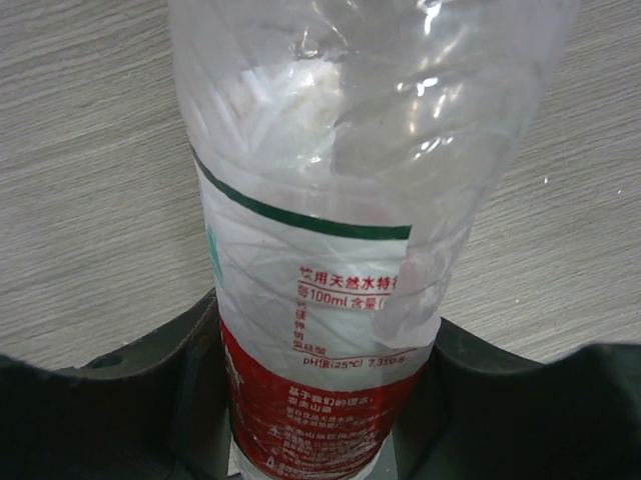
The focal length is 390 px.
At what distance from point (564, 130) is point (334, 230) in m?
0.234

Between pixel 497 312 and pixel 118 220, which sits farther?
pixel 497 312

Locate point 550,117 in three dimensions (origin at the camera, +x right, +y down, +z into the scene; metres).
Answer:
(0.138, -0.075, 0.235)

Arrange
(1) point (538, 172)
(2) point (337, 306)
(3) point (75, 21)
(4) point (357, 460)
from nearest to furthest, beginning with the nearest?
(2) point (337, 306) → (4) point (357, 460) → (3) point (75, 21) → (1) point (538, 172)

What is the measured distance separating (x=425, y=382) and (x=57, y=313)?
0.235 metres

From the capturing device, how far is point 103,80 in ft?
0.706

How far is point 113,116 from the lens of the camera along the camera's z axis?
0.219 metres

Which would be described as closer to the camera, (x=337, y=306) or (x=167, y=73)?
(x=337, y=306)

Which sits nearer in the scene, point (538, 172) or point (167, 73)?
point (167, 73)

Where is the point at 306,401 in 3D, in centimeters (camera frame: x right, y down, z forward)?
(-0.3, 3.3, 8.1)

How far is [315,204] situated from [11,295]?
250 mm

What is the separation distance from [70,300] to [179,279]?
0.218 feet

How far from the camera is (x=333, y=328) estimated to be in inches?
2.82

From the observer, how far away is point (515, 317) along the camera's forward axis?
0.254m

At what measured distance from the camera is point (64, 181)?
22.2 cm

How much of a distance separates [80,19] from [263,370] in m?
0.227

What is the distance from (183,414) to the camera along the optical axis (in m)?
0.076

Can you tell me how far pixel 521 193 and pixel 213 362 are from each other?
216mm

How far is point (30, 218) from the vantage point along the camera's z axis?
22.4 cm

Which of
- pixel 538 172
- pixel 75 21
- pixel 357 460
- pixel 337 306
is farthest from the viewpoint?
pixel 538 172

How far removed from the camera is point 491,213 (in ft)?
0.793

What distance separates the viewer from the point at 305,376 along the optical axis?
7.8cm

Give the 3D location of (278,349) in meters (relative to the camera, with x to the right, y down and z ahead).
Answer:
(-0.008, 0.021, 0.078)
